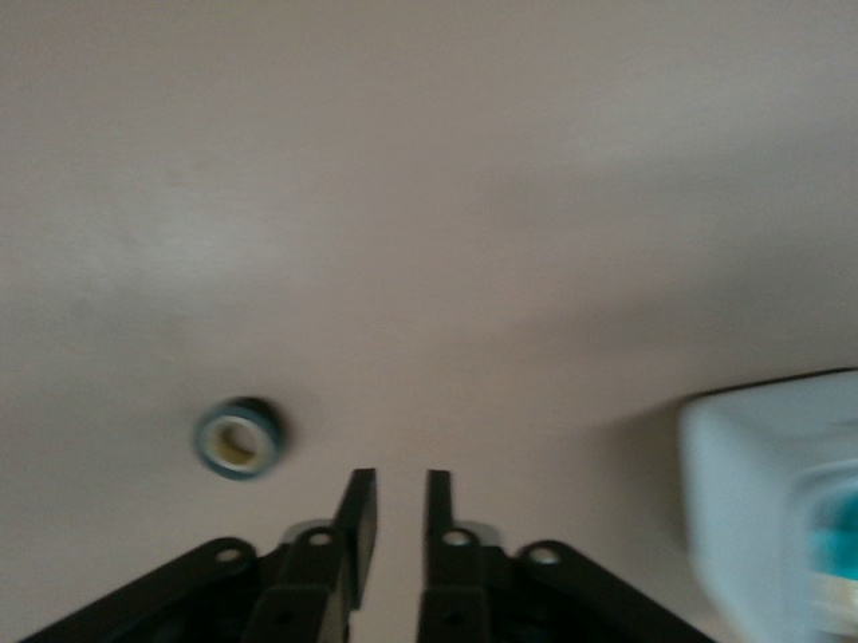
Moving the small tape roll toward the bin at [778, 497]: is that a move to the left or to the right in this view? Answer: Right
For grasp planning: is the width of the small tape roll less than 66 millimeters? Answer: Yes
